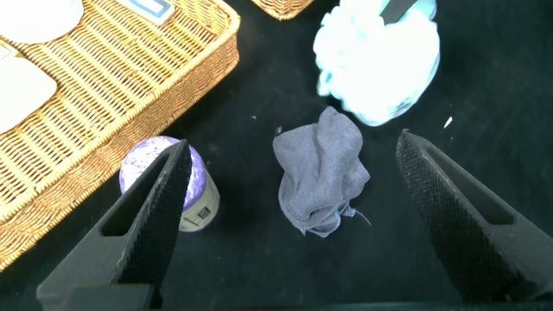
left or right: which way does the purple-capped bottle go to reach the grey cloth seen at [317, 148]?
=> right
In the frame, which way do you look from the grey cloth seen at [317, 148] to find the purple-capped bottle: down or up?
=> down
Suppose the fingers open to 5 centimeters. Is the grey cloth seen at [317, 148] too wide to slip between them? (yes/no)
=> Yes.
